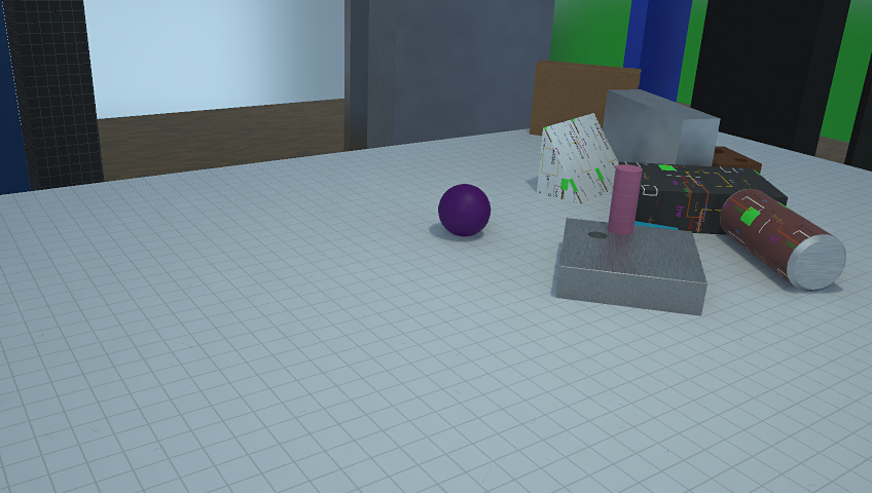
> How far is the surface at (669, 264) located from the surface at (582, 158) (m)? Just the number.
0.290
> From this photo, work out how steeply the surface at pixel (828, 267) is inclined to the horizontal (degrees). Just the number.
90
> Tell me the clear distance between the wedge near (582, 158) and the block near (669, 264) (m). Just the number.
0.134
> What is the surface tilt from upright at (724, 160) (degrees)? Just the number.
88
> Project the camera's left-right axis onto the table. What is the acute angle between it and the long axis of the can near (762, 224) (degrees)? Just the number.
83
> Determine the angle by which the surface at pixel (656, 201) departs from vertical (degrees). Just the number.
0
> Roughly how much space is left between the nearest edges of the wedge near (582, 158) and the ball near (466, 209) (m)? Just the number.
0.146
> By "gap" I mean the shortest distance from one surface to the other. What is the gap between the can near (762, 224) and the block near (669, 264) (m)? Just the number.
0.053
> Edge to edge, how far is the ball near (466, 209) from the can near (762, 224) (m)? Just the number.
0.231
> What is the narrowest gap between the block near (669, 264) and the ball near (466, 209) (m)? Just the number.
0.072
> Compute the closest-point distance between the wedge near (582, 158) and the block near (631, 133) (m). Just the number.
0.012
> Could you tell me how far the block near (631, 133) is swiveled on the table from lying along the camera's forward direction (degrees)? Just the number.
18
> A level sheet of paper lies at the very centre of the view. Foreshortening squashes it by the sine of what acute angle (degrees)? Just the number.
22
